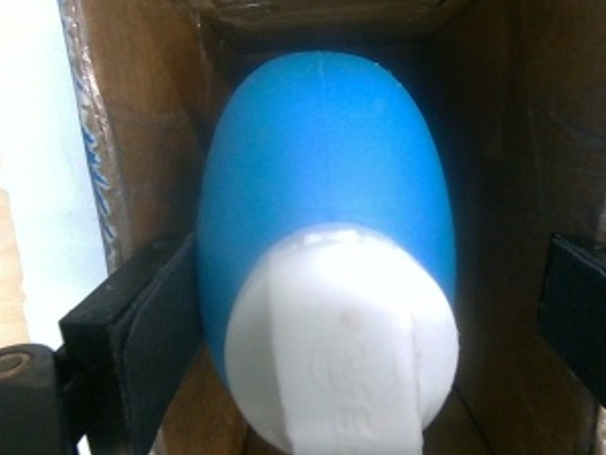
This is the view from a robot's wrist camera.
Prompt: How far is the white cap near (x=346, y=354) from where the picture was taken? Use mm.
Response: 62 millimetres

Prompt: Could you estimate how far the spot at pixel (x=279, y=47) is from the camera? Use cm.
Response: 20.1 centimetres

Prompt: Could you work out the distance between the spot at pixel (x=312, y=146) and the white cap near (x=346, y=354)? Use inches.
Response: 1.4 inches

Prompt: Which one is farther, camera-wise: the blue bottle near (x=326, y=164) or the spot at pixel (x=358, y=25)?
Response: The spot at pixel (x=358, y=25)

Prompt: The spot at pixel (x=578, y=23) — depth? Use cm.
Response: 9.1 centimetres

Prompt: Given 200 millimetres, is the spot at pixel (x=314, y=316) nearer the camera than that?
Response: Yes

